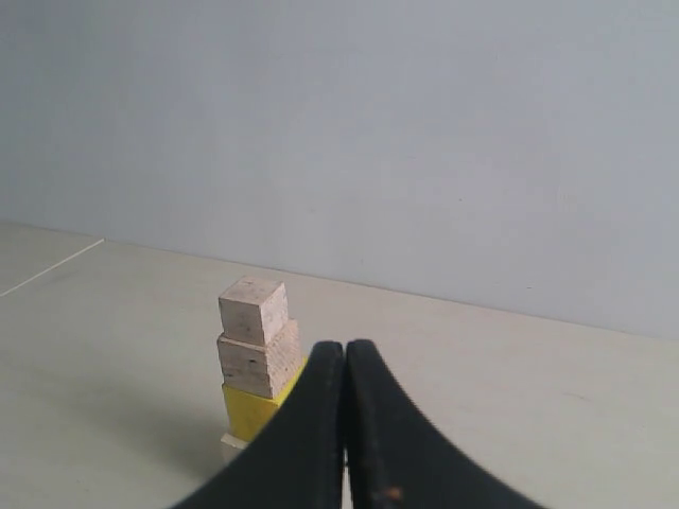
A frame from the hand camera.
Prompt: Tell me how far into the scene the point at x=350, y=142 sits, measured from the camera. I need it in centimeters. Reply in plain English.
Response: 75.0cm.

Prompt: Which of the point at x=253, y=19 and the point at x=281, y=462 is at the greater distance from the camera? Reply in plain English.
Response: The point at x=253, y=19.

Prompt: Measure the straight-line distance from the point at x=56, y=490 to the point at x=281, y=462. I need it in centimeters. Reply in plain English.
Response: approx 59.9cm

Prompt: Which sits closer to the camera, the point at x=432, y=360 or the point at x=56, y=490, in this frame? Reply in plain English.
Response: The point at x=56, y=490 is the nearer one.

